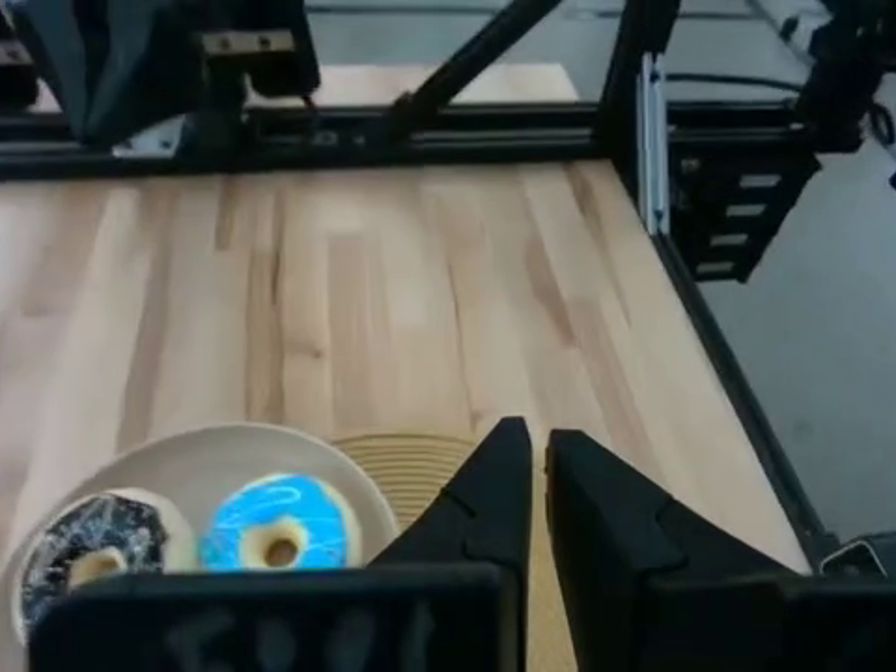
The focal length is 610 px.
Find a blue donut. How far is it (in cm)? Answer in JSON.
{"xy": [286, 510], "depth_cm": 30.6}
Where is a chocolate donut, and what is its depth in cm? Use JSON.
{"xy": [120, 531], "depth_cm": 27.6}
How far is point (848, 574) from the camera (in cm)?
33.1
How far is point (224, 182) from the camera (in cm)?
50.9
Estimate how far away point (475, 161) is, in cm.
55.8
